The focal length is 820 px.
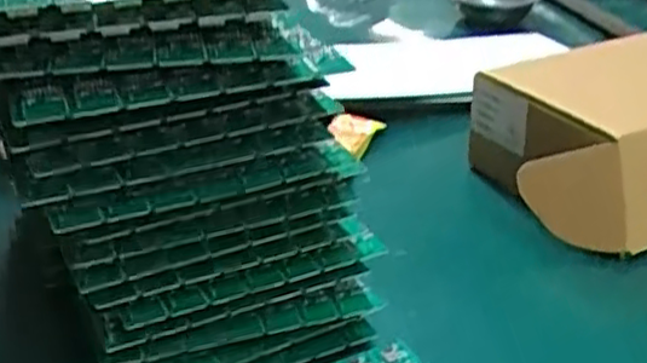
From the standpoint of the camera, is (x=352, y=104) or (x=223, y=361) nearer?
(x=223, y=361)

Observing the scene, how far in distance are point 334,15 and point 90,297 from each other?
791 mm

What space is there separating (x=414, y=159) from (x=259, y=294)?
304mm

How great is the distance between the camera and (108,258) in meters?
0.387

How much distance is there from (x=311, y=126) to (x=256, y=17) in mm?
62

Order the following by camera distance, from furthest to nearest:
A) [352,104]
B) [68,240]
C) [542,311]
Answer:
[352,104]
[542,311]
[68,240]

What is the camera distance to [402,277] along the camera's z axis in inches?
21.60

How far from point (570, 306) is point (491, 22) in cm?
59.2

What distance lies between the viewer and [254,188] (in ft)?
1.334

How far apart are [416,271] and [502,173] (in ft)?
0.506

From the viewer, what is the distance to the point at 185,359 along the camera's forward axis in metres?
0.439

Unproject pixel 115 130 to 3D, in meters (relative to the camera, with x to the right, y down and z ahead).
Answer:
(-0.090, -0.022, 0.358)

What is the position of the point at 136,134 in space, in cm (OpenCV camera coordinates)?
(-8.2, -2.1, 36.5)

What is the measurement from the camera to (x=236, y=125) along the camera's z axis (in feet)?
1.311

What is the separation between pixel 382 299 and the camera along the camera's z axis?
0.506 meters

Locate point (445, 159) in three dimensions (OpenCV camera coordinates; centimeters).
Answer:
(10.9, -2.0, 72.3)

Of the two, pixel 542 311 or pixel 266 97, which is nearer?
pixel 266 97

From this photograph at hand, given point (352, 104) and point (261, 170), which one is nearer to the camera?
point (261, 170)

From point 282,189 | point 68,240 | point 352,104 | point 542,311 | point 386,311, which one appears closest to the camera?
point 68,240

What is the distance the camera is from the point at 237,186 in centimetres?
40.0

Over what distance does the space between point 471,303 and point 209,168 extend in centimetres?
23.1

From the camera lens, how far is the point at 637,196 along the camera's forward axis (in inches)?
22.12

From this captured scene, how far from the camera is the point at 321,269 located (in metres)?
0.458
